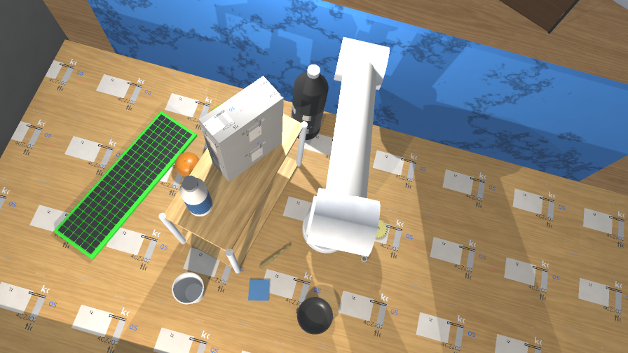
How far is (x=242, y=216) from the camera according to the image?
3.436ft

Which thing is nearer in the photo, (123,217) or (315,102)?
(315,102)

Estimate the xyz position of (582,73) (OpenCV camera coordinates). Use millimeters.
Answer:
(721, -275, 1278)

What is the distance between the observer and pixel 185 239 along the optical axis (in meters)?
1.262

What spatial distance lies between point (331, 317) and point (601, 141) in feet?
3.400

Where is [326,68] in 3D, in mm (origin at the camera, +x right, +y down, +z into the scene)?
(42, -350, 1549)

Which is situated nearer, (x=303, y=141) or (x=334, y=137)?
(x=334, y=137)

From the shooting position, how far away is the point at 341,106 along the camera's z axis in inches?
39.61

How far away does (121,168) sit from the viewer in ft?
4.310

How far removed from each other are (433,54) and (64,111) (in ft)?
3.510

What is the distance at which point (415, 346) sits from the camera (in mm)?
1235

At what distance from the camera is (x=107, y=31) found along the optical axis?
1691 mm

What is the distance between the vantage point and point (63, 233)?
1245mm

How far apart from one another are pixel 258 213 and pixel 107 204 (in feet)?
1.330

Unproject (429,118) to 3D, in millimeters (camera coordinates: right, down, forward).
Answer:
(403, -202, 1666)

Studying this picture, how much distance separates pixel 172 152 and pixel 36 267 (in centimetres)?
45.1

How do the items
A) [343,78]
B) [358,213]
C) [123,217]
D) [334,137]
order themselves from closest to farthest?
[358,213]
[334,137]
[343,78]
[123,217]

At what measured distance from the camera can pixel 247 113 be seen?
0.893 m

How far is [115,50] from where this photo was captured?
1802mm

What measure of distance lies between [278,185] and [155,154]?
356mm

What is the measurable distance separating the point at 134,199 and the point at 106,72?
423mm

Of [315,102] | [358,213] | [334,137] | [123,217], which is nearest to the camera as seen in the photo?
[358,213]
